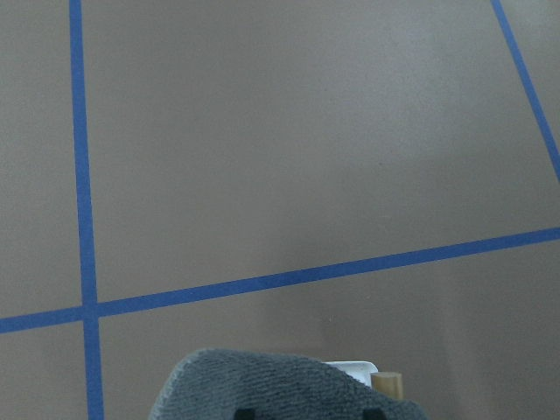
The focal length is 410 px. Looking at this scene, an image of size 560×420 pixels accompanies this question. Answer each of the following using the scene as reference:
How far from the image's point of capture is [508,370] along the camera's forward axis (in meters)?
0.307

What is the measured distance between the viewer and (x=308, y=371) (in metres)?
0.177

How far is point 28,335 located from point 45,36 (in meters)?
0.244

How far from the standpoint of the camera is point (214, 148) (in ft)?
1.085

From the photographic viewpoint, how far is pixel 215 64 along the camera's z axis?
353 millimetres

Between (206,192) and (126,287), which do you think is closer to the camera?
(126,287)

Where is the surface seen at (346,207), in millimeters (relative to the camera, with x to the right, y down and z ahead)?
(54, -4, 329)

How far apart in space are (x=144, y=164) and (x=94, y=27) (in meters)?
0.136

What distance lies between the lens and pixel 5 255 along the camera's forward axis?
0.290 metres

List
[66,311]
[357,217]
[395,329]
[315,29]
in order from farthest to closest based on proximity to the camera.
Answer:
[315,29]
[357,217]
[395,329]
[66,311]

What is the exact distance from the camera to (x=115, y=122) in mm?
328

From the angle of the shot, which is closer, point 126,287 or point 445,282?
point 126,287

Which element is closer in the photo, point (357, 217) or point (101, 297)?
point (101, 297)

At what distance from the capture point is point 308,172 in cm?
33.4

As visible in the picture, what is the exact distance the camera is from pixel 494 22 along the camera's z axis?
15.81 inches

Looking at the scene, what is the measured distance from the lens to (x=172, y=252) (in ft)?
0.998

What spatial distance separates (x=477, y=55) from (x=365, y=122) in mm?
139

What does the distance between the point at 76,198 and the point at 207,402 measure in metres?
0.199

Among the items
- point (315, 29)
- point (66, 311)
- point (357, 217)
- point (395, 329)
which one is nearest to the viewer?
point (66, 311)

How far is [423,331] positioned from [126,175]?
0.258 meters

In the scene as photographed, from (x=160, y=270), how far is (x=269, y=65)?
0.651 ft

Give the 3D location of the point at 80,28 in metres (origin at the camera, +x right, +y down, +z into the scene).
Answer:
(-0.172, -0.158, 0.348)

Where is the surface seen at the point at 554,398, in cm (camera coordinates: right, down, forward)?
(20.7, 14.1, 30.5)
